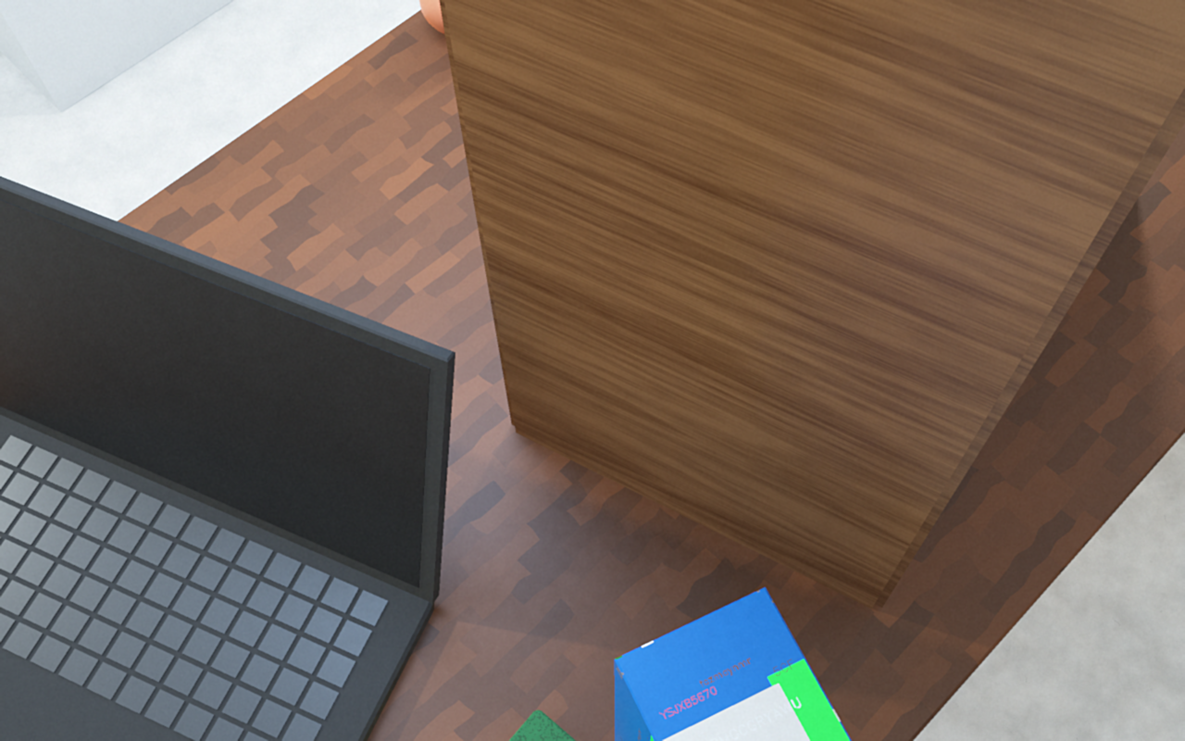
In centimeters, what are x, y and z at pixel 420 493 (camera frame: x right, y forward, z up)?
(-9.0, 64.9, -6.4)

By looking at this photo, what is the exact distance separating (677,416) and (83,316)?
32.5cm

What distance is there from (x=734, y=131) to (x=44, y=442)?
0.524 metres

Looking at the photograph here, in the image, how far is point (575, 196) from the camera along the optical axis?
513mm

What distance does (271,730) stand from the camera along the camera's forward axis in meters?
0.675

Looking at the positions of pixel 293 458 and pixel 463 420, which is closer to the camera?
pixel 293 458

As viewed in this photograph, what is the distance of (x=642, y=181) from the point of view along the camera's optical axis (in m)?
0.479

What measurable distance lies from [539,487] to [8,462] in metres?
0.323

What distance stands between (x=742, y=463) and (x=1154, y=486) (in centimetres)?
115.1

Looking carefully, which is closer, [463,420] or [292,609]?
[292,609]

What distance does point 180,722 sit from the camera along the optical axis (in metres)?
0.678

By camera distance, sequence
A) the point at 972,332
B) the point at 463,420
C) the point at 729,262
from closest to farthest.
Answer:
the point at 972,332 → the point at 729,262 → the point at 463,420

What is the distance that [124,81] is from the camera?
6.364 feet

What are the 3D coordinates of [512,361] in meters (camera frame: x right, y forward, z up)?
(-0.044, 0.684, 0.005)

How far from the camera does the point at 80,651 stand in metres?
0.697

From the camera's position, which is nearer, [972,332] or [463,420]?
[972,332]

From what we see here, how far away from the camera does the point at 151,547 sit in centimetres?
72.6

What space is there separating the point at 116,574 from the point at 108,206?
124.5 cm

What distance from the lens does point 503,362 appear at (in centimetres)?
70.1

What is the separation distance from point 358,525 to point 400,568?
1.36 inches

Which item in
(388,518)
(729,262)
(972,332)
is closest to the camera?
(972,332)

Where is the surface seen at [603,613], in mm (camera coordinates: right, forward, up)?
(6, 716, -140)

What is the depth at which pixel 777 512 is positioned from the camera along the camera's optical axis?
671mm
